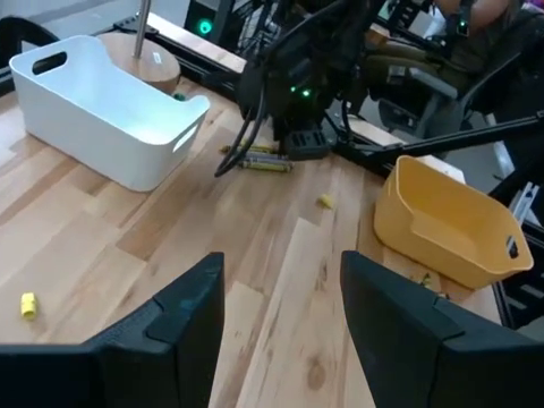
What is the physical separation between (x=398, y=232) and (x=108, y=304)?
1.222 ft

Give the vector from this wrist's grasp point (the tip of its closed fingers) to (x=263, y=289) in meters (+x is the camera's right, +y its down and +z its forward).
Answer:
(-0.014, 0.074, 0.291)

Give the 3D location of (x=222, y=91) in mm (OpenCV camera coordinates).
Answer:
(-89, -202, 656)

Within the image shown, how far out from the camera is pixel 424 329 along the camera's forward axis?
65 mm

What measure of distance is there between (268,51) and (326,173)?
0.275 m

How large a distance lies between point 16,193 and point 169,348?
0.394m

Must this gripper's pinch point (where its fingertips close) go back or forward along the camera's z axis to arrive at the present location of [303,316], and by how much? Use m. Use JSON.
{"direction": "forward", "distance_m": 0.287}

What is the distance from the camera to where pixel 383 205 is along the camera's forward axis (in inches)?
20.94

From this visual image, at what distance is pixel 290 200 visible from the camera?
0.527 m

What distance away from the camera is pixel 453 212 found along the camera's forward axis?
1.991ft

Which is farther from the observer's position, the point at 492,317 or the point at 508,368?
the point at 492,317

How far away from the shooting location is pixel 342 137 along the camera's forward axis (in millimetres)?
664

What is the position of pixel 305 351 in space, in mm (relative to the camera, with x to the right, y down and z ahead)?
(33, 148, 367)

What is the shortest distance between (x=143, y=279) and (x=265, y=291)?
130mm

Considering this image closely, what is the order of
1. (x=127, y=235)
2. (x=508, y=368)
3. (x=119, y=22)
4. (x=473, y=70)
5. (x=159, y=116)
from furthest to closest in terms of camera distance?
(x=473, y=70) > (x=119, y=22) > (x=159, y=116) > (x=127, y=235) > (x=508, y=368)

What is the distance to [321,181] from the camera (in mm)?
588

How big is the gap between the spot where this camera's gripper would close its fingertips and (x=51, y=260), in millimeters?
304

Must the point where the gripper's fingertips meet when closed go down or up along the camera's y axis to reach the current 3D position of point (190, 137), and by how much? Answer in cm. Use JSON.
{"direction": "up", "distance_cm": 10.4}

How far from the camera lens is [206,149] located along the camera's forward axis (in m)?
0.533

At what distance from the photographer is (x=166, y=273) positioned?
1.204ft

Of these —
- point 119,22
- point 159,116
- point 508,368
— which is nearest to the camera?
point 508,368

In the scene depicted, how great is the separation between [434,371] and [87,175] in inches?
16.95

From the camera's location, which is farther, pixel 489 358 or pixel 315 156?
pixel 315 156

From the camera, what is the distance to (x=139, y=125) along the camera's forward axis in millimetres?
488

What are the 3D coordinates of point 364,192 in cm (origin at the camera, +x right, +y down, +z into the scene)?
(15.1, -2.0, 61.4)

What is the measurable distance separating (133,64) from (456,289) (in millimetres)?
580

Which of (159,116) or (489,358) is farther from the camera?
(159,116)
